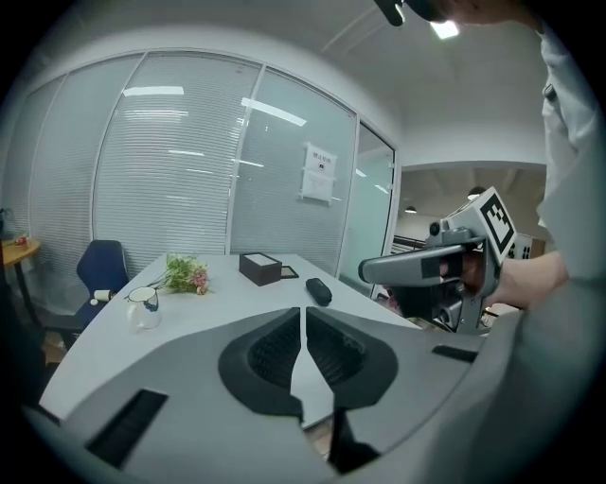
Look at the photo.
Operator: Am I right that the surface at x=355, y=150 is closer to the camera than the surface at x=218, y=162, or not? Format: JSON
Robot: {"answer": false}
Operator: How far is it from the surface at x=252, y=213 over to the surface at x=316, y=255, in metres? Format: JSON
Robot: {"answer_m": 0.73}
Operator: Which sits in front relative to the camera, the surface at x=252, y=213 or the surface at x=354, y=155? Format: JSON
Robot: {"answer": "surface at x=252, y=213"}
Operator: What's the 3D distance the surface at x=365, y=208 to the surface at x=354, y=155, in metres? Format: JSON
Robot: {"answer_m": 0.69}
